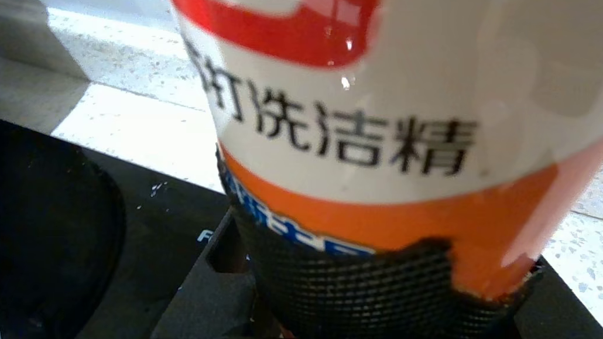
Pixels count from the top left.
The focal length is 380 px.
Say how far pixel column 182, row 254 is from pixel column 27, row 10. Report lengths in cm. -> 22.1 centimetres.
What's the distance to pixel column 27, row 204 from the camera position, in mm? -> 212 millimetres.
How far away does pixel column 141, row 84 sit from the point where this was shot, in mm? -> 267 millimetres.
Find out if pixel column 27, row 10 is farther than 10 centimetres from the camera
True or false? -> True.
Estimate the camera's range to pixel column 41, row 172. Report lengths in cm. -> 22.7 centimetres.
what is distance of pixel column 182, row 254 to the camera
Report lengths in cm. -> 18.1 centimetres.
